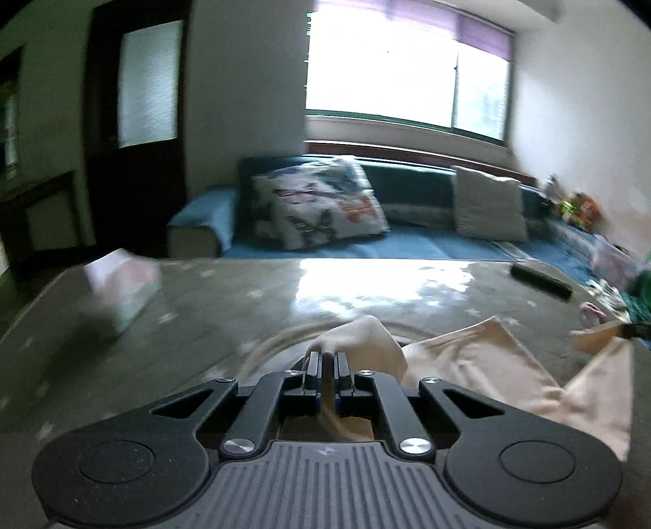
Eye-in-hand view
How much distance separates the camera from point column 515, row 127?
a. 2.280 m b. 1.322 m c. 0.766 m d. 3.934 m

a.

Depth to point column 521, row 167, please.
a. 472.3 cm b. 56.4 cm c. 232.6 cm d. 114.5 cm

c.

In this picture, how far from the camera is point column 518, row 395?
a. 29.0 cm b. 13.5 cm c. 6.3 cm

a.

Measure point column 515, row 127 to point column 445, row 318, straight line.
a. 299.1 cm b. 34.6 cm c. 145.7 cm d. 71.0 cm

a.

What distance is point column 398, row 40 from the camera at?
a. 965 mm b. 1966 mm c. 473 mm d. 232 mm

b.

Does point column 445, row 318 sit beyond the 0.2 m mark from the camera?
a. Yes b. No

a.

